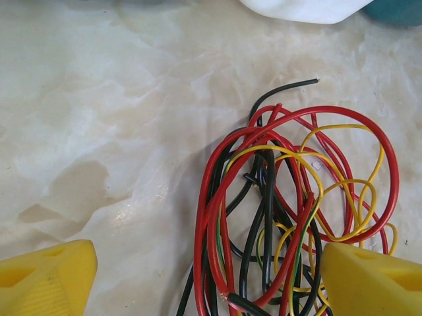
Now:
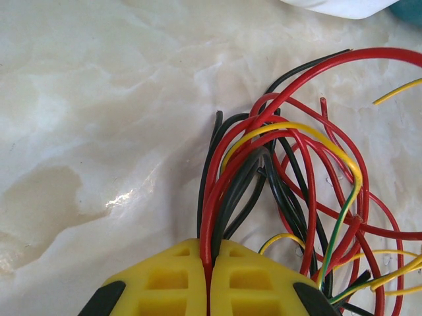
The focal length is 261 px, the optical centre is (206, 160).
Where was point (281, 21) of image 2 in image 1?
[263, 31]
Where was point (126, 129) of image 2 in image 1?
[140, 130]
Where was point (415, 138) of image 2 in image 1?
[395, 125]
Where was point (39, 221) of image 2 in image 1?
[79, 203]
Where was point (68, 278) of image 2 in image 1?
[103, 246]
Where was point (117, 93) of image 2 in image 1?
[130, 102]
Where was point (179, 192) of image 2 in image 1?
[185, 178]
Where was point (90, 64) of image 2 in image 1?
[108, 80]
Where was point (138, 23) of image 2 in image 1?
[143, 45]
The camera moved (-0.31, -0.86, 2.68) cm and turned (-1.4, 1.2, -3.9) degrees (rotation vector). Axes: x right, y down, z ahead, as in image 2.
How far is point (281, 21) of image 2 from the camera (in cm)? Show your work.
In image 1: (263, 31)
Lens distortion: small
With the camera's turn undone = (263, 31) rotated by (1.4, -1.2, 3.9) degrees = (267, 28)
Disparity in x = 267 - 281 = -14 px
Pixels from centre = 267 - 206 = 61 px
Depth = (focal length * move right - pixels from centre * move ahead) / disparity = (261 * (-0.31) - 61 * 2.68) / (-14) = (-80.91 - 163.48) / (-14) = -244.39 / (-14) = 17.5 cm
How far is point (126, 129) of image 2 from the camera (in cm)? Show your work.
In image 1: (140, 130)
Lens distortion: small
With the camera's turn undone = (140, 130) rotated by (1.4, -1.2, 3.9) degrees = (136, 119)
Disparity in x = 136 - 126 = 10 px
Pixels from centre = 136 - 206 = -70 px
Depth = (focal length * move right - pixels from centre * move ahead) / disparity = (261 * (-0.31) - (-70) * 2.68) / 10 = (-80.91 - (-187.6)) / 10 = 106.69 / 10 = 10.7 cm
